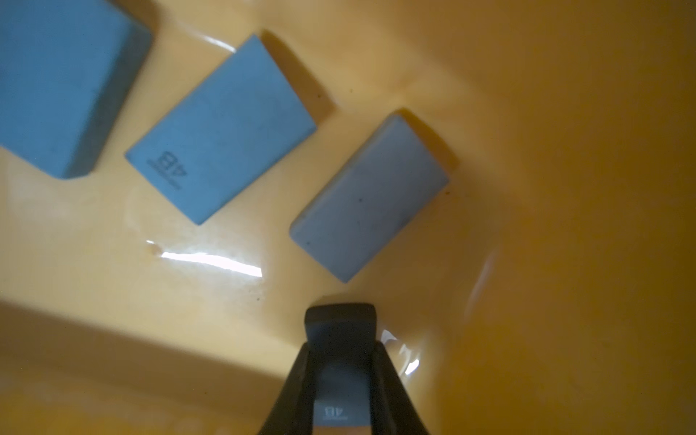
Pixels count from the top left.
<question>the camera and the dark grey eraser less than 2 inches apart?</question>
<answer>no</answer>
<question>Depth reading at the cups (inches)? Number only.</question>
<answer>cups not visible</answer>
